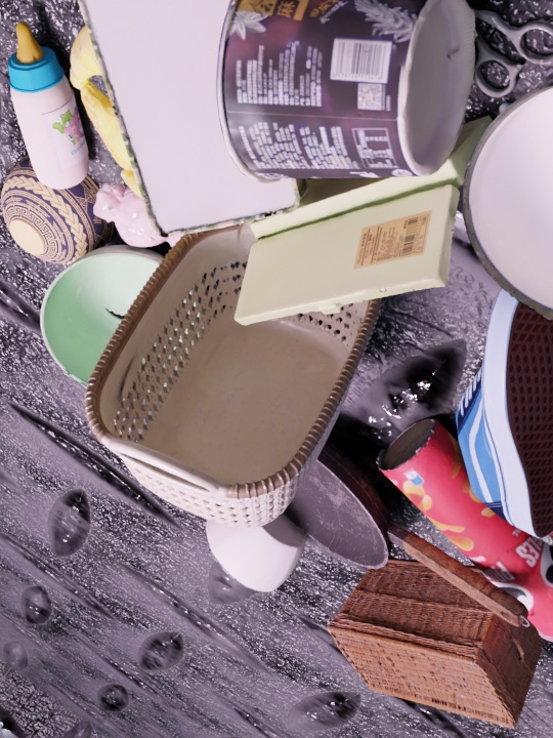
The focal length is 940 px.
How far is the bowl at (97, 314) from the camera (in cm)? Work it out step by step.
Edge pixels: (142, 248), (65, 373)
Actual span ≈ 14.0 cm
Apparent span = √((142 − 65)² + (373 − 248)²) = 147 px
Distance from the camera = focal length × actual span / apparent span = 940 × 14.0 / 147 = 89.5 cm
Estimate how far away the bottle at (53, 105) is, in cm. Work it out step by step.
Edge pixels: (20, 22), (70, 188)
Actual span ≈ 14.6 cm
Apparent span = √((70 − 20)² + (188 − 22)²) = 173 px
Distance from the camera = focal length × actual span / apparent span = 940 × 14.6 / 173 = 79.3 cm
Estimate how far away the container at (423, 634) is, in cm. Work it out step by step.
Edge pixels: (345, 600), (524, 703)
Actual span ≈ 21.9 cm
Apparent span = √((524 − 345)² + (703 − 600)²) = 207 px
Distance from the camera = focal length × actual span / apparent span = 940 × 21.9 / 207 = 99.4 cm
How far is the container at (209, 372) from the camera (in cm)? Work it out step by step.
Edge pixels: (248, 231), (122, 462)
Actual span ≈ 21.0 cm
Apparent span = √((248 − 122)² + (462 − 231)²) = 263 px
Distance from the camera = focal length × actual span / apparent span = 940 × 21.0 / 263 = 75.1 cm
